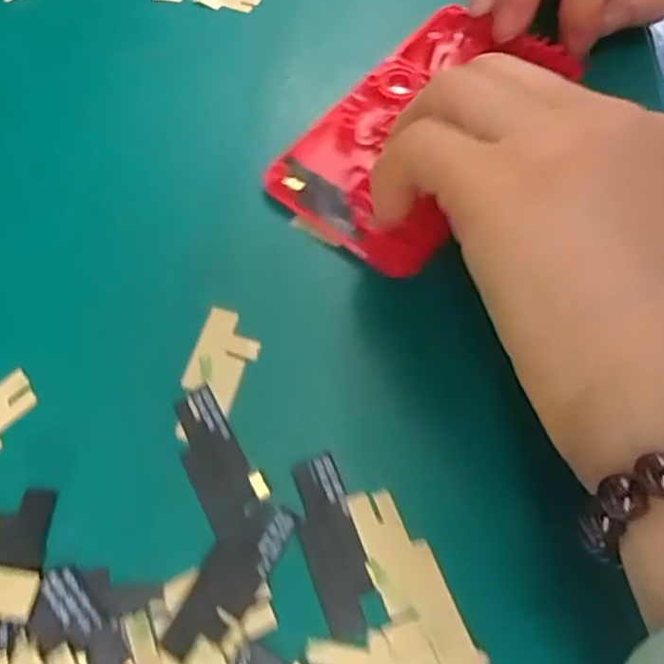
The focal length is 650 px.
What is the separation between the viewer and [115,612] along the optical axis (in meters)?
0.164

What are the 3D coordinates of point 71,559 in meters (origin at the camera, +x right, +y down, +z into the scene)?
(-0.066, 0.054, 0.167)

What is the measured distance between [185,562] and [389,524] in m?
0.052

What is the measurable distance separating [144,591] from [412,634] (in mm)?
64

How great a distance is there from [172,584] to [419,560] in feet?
0.199

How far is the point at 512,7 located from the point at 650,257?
0.144 metres

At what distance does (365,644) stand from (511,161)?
0.382 feet

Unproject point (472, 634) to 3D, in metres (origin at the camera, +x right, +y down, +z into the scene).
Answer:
(0.030, 0.067, 0.172)

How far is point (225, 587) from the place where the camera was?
0.553 feet

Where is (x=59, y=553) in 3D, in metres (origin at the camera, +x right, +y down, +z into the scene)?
(-0.069, 0.053, 0.167)

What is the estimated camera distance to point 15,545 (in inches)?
6.54

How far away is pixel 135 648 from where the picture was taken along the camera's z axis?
160 millimetres

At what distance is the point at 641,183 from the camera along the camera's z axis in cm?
14.3

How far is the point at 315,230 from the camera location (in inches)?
8.48

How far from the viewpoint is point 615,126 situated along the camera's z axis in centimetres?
15.3

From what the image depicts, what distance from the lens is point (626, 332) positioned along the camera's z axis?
132 mm

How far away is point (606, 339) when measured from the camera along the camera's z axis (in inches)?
5.24
